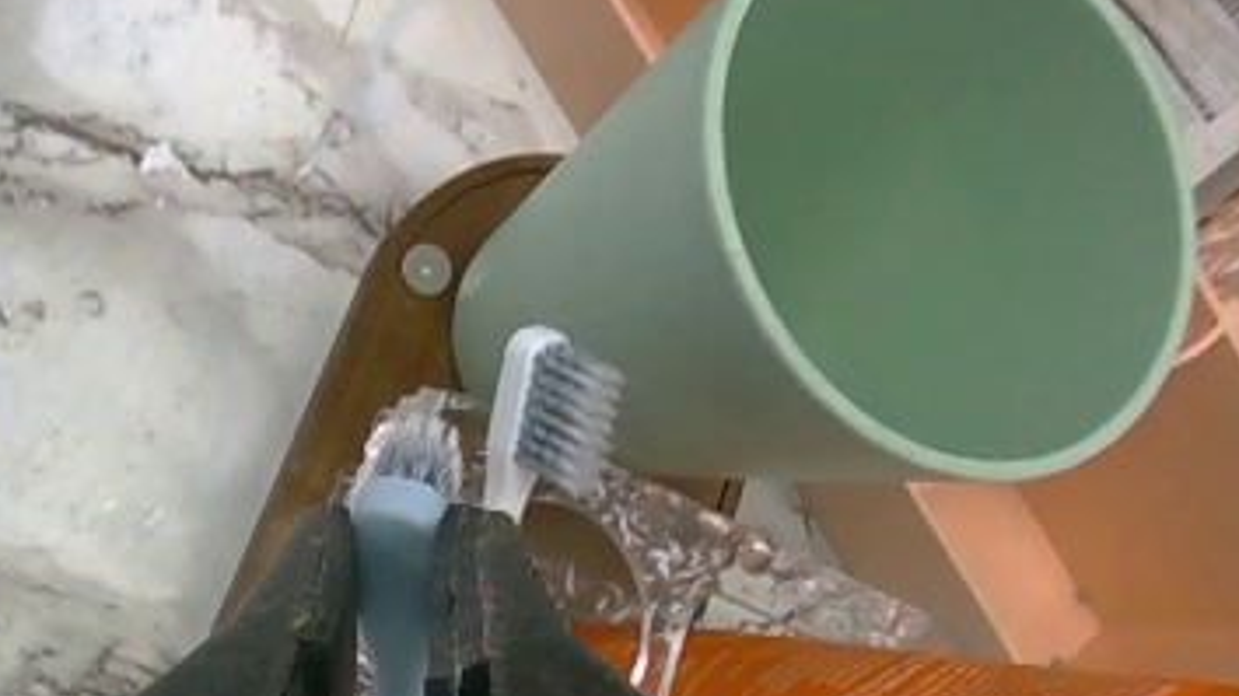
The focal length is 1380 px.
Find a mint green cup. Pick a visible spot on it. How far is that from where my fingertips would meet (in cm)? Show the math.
Where the fingertips would meet: at (405, 532), depth ≈ 14.9 cm
Mint green cup: at (869, 236), depth ≈ 26.1 cm
Ahead = object depth − fingertip depth = 26.1 − 14.9 = 11.2 cm
Right of the fingertips ≈ 8.3 cm
Down from the fingertips ≈ -4.2 cm
Total distance = √(ahead² + right² + down²) = √(11.2² + 8.3² + (-4.2)²) = 14.6 cm
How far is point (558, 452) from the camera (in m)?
0.197
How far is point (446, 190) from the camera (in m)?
0.306
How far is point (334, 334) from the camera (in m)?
0.318
